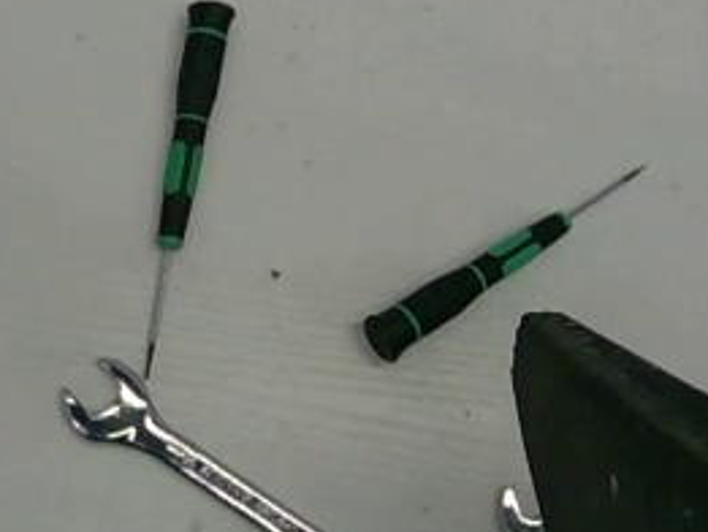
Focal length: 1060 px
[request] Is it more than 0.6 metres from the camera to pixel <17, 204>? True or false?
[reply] false
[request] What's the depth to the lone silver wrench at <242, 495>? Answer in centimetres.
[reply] Close to 37.8 centimetres.
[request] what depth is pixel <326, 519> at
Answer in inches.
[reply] That's 15.2 inches.
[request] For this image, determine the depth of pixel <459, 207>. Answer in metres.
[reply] The depth is 0.430 metres.
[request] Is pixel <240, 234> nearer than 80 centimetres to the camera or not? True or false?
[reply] true
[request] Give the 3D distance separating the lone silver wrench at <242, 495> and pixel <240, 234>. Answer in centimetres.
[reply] It comes to 9.6 centimetres.
